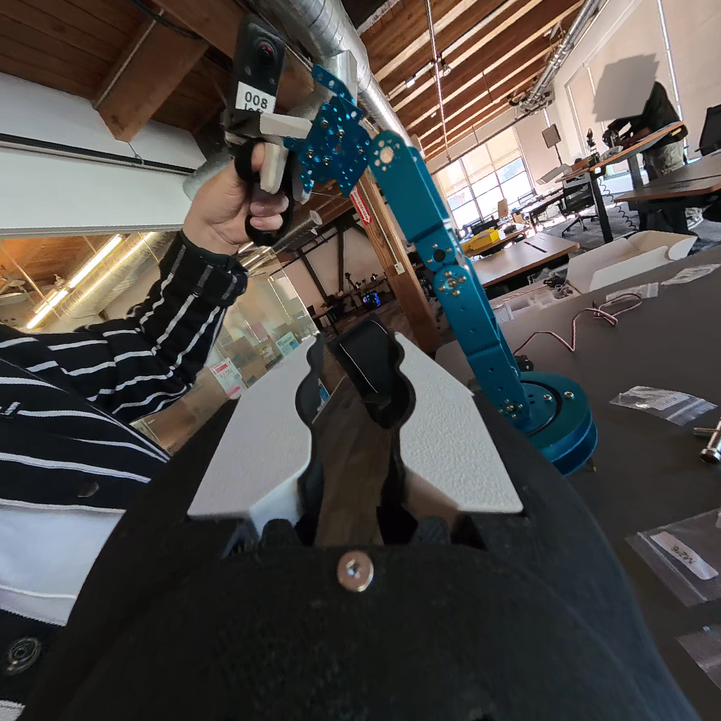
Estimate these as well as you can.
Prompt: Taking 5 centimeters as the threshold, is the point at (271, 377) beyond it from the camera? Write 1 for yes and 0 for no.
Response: 1

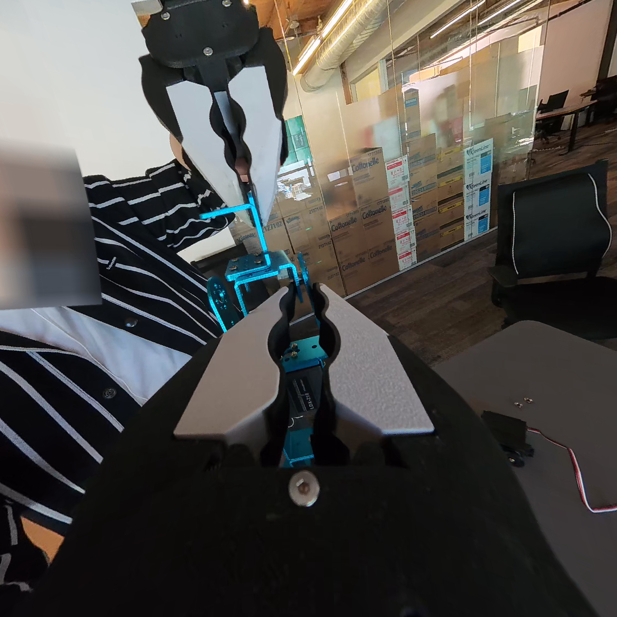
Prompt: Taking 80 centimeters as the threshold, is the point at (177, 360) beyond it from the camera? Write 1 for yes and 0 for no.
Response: 0

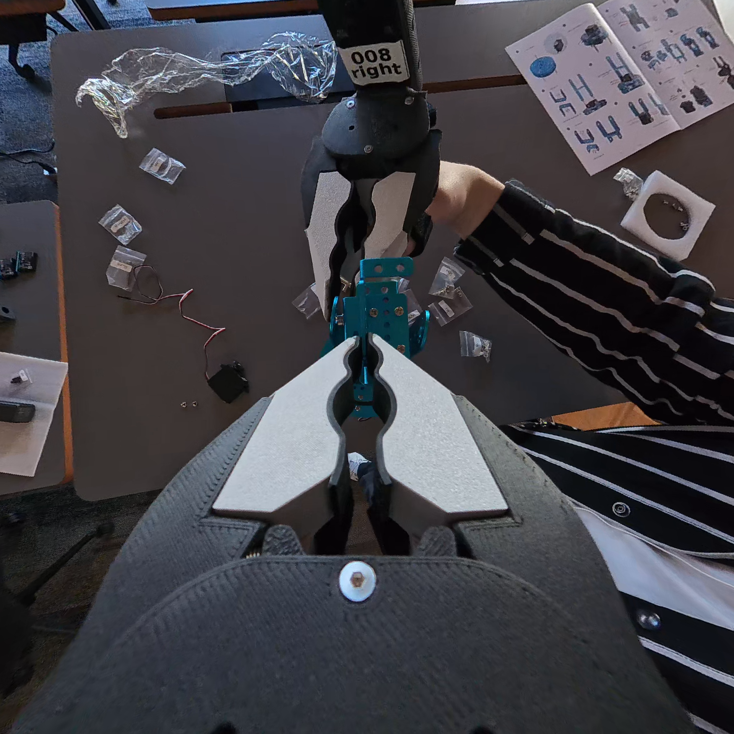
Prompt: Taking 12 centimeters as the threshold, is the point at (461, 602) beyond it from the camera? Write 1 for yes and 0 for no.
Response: 0

